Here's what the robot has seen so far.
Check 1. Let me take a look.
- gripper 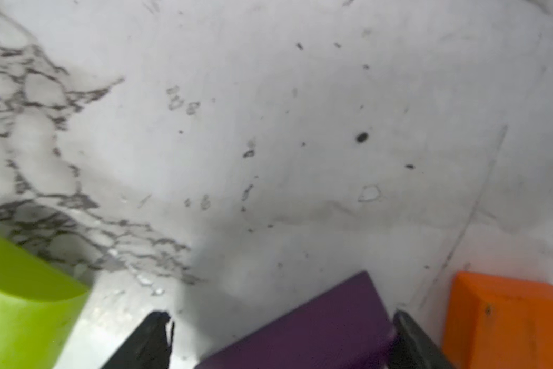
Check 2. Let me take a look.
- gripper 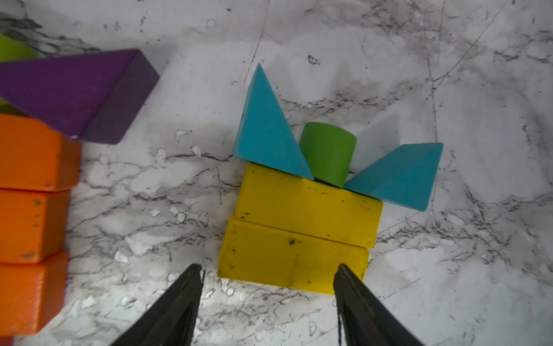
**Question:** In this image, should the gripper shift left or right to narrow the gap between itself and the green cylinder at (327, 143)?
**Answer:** right

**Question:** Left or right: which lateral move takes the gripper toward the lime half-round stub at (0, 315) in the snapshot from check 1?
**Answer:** left

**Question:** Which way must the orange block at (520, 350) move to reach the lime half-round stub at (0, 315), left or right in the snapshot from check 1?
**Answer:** left

